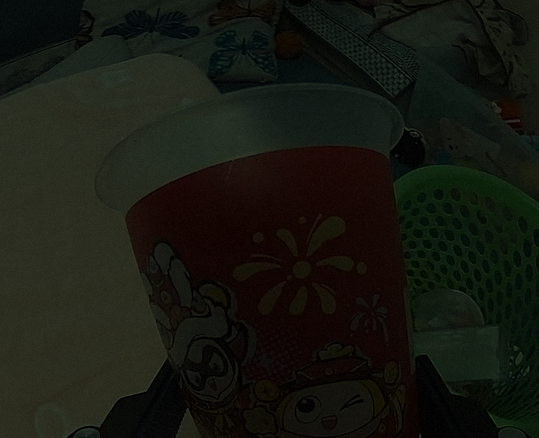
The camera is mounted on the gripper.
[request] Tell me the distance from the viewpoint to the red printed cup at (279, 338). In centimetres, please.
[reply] 7.3
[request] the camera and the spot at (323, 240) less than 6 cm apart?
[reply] Nope
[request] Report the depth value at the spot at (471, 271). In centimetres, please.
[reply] 43.2
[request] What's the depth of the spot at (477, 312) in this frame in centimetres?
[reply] 43.5
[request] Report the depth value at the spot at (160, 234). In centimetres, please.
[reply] 7.9
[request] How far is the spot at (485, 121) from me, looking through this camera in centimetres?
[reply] 62.2
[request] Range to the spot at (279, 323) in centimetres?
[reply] 7.3
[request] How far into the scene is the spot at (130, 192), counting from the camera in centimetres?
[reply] 8.1
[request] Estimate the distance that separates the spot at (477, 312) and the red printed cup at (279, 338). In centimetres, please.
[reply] 45.6
